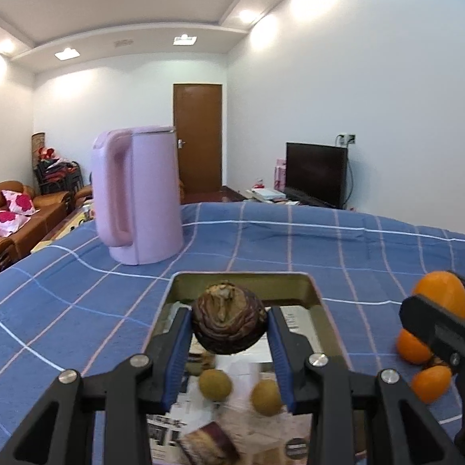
- Measuring sideways from the pink kettle, which edge of the frame, right or left, could a ruler reach in the shortest distance?
(A) left
(B) right
- A
- A laser rangefinder at the camera fires one pulse that strikes both the wrinkled brown fruit at 230,317 and the pink kettle. Does the reflection off the wrinkled brown fruit at 230,317 come back later?
(A) no
(B) yes
- A
- Suppose the wrinkled brown fruit at 230,317 and the pink kettle were shifted, keeping their distances from the camera, so it looked straight through both. Which would be at the back, the wrinkled brown fruit at 230,317 or the pink kettle?
(A) the pink kettle
(B) the wrinkled brown fruit
- A
- To get the wrinkled brown fruit at 230,317 sliding toward the pink kettle, which side of it do I hit, right or left, camera view?
(A) right
(B) left
- A
- If only a small patch of counter is free, is the pink kettle the better one to put there rather than the wrinkled brown fruit at 230,317?
(A) no
(B) yes
- A
- With a single light equally far from each, which of the pink kettle or the wrinkled brown fruit at 230,317 would shade a bigger patch of the surface behind it?
(A) the pink kettle
(B) the wrinkled brown fruit
- A
